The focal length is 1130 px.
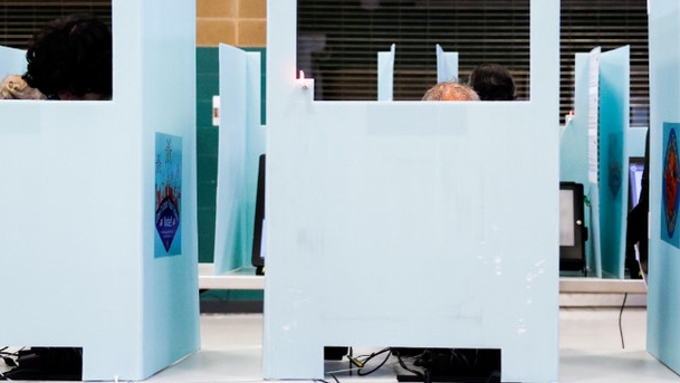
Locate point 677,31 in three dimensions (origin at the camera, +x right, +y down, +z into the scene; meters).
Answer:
(0.57, -0.27, 1.86)

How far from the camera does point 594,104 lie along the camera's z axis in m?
3.31

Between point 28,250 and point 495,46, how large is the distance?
5456 millimetres

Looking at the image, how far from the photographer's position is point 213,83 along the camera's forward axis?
6569mm

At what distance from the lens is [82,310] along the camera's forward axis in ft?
5.83

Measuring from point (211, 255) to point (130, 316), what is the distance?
4.48 meters

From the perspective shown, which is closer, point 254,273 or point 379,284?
point 379,284

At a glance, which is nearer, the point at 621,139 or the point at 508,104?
the point at 508,104

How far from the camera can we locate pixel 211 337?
7.58 feet

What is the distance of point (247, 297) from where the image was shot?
639cm

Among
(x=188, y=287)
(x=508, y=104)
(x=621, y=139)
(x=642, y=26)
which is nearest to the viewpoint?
(x=508, y=104)

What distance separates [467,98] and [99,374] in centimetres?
107

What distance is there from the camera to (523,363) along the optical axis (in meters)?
1.73

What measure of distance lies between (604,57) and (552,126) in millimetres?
1678

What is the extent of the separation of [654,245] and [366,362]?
572 mm

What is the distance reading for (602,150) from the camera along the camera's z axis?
11.2ft

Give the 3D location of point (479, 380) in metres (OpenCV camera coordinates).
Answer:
(0.22, 0.30, 1.76)

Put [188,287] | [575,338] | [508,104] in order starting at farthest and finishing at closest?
[575,338], [188,287], [508,104]

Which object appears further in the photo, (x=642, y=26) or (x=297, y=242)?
(x=642, y=26)

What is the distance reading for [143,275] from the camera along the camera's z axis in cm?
177

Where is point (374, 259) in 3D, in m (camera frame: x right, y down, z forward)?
(0.05, 0.11, 1.74)

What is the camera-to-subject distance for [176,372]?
6.16 feet

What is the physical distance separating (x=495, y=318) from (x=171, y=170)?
24.2 inches
